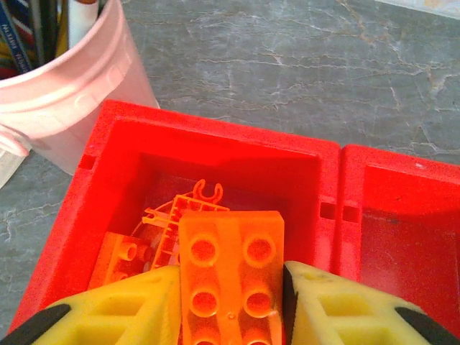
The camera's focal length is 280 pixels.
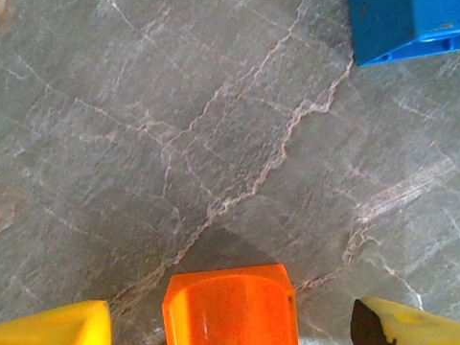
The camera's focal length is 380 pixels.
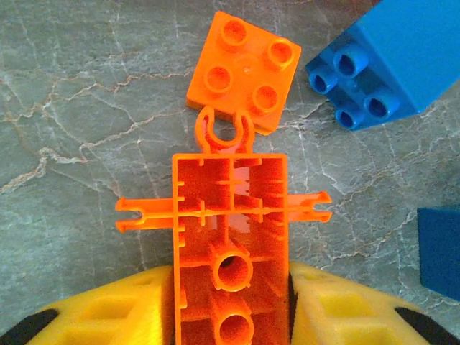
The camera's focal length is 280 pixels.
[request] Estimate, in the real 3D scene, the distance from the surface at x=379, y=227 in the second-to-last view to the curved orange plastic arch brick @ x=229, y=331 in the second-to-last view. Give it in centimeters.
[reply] 5.0 cm.
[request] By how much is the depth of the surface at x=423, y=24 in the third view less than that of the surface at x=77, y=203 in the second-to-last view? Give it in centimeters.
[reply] 2.3 cm.
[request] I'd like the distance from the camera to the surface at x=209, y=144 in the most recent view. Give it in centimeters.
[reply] 8.6 cm.
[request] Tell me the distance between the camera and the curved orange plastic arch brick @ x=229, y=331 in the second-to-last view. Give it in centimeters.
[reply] 10.1 cm.
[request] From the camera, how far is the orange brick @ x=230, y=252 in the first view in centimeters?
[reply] 8.4 cm.
